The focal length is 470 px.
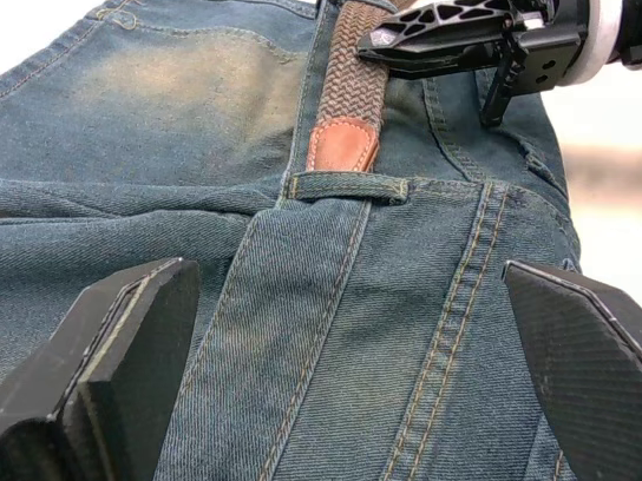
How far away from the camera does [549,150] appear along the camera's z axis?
0.884 feet

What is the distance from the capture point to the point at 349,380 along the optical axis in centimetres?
17.4

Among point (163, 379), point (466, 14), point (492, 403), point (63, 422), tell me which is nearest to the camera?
point (63, 422)

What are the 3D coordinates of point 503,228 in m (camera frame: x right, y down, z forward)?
(0.080, -0.005, 0.203)

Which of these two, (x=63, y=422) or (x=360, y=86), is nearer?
(x=63, y=422)

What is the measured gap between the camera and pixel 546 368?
0.277 feet

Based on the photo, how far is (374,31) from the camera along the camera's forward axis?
25.0cm

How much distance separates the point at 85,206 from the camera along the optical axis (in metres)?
0.203

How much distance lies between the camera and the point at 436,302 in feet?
0.621

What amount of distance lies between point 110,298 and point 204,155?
18.8 centimetres

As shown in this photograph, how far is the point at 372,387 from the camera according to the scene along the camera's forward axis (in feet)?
0.568

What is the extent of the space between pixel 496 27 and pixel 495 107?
0.140ft

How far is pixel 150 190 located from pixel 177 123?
0.067m

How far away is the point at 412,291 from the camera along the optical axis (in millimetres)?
190

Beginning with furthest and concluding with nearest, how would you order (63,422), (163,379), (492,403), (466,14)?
1. (466,14)
2. (492,403)
3. (163,379)
4. (63,422)

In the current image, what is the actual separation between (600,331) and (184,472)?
0.132 metres

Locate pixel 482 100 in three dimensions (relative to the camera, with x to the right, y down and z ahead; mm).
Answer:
(97, -84, 280)

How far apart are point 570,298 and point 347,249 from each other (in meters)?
0.120

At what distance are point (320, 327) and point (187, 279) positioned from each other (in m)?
0.095

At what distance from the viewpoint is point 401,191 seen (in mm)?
209

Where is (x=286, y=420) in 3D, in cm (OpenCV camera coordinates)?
(-1.2, 6.4, 16.4)

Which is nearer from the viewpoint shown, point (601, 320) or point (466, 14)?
point (601, 320)

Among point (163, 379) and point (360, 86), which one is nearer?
point (163, 379)
